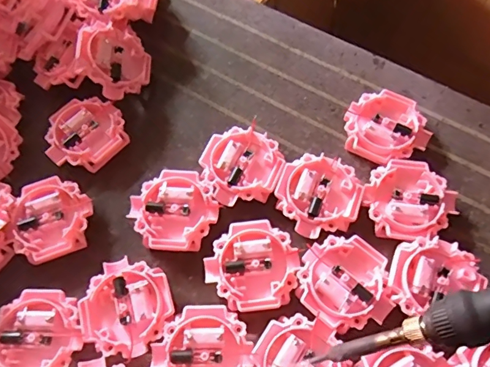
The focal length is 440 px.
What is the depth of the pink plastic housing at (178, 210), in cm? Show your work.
Edges: (126, 215), (218, 215)
Physical size ≈ 5.9 cm
Size in pixels = 218 - 126 = 92 px
Depth = focal length × physical size / size in pixels = 440 × 5.9 / 92 = 28.2 cm
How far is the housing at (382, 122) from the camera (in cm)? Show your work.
Edges: (346, 132), (432, 132)
Physical size ≈ 5.9 cm
Size in pixels = 432 - 346 = 86 px
Depth = focal length × physical size / size in pixels = 440 × 5.9 / 86 = 30.2 cm
